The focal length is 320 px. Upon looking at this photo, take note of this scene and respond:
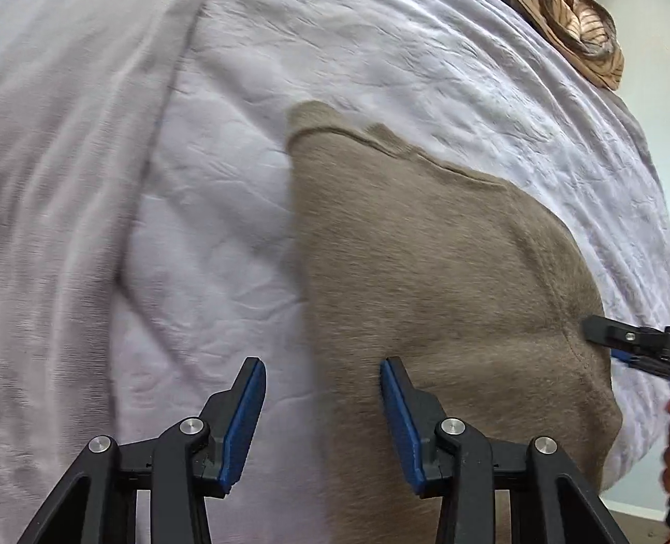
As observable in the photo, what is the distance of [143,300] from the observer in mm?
162

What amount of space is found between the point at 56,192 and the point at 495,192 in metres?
0.293

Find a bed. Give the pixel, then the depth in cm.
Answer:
[424,49], 27.5 cm

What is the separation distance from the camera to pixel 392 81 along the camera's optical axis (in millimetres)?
255

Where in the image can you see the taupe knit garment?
(424,266)

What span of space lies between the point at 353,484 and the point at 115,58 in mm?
335

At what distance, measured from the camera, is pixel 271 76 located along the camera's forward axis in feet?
0.736

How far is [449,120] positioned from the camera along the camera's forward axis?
26.4 cm

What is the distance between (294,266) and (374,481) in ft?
0.409

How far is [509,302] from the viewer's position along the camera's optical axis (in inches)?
5.85

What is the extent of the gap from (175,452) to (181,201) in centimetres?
16.5

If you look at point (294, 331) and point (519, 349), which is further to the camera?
point (294, 331)

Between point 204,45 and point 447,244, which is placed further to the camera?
point 204,45

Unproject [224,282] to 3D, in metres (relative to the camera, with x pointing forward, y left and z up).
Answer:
(0.179, 0.064, -0.006)

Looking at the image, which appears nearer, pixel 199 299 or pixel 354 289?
pixel 354 289

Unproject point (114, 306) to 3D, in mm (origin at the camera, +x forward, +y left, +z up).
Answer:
(154, 129, -19)

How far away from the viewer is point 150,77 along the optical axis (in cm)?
18.2

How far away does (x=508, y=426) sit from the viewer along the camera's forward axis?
5.30 inches

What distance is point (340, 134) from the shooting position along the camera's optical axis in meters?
0.187
